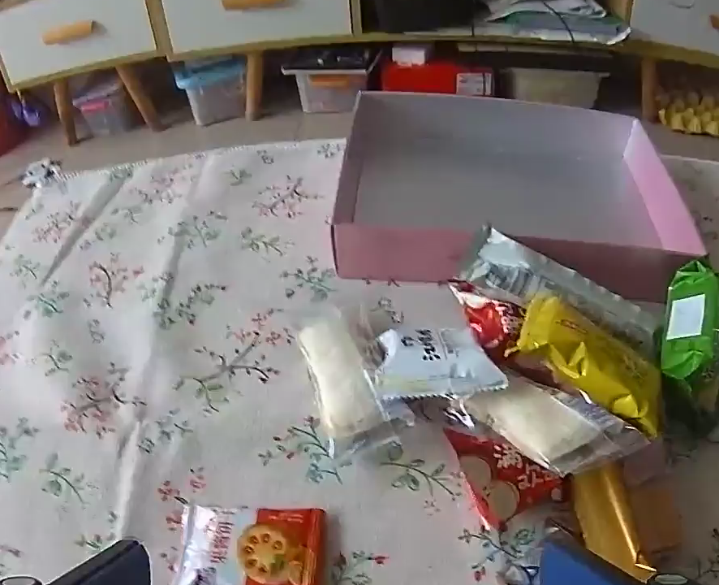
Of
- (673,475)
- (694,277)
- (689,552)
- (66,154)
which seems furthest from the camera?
(66,154)

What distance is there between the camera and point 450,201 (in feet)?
1.50

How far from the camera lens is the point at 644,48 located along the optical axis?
3.468ft

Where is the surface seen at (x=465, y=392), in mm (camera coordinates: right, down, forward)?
(50, 46, 278)

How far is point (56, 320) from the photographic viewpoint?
387 millimetres

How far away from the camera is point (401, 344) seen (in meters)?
0.31

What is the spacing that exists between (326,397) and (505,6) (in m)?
1.01

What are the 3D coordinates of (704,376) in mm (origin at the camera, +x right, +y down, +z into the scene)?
(180, 36, 277)

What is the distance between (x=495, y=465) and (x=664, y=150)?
43.44 inches

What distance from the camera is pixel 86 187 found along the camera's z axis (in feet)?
1.68

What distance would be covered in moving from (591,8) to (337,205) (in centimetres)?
94.9

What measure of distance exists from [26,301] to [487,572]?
37.0cm

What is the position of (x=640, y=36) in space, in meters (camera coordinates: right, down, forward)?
(0.552, -0.533, 1.042)

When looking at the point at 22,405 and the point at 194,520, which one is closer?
the point at 194,520

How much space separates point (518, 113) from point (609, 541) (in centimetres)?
37.4

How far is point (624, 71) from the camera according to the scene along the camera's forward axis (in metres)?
1.22

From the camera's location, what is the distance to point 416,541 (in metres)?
0.27

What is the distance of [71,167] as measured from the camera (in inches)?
47.61

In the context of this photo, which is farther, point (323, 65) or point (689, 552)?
point (323, 65)

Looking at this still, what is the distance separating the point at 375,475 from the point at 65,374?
206mm

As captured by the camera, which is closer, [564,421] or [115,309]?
[564,421]

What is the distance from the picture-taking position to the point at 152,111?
124.9cm

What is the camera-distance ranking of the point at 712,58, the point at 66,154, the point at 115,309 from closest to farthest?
the point at 115,309, the point at 712,58, the point at 66,154
